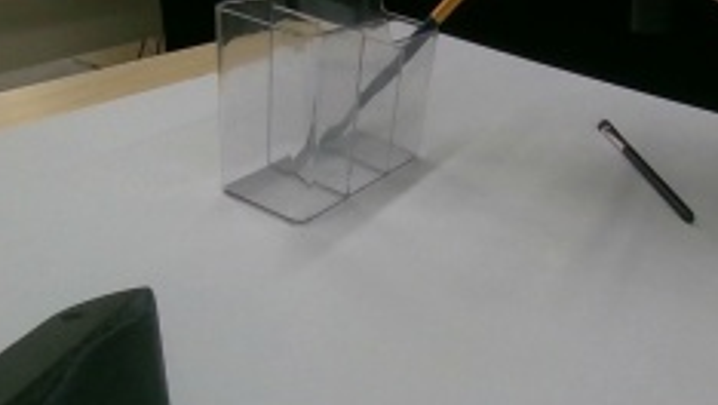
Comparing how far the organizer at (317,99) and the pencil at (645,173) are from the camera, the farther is the pencil.
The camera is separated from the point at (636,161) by 471 mm.
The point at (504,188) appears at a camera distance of 422 mm.
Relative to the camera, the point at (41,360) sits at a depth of 72 mm.
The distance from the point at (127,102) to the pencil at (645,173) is 362 mm.
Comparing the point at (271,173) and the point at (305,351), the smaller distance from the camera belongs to the point at (305,351).
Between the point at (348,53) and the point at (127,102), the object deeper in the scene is the point at (127,102).
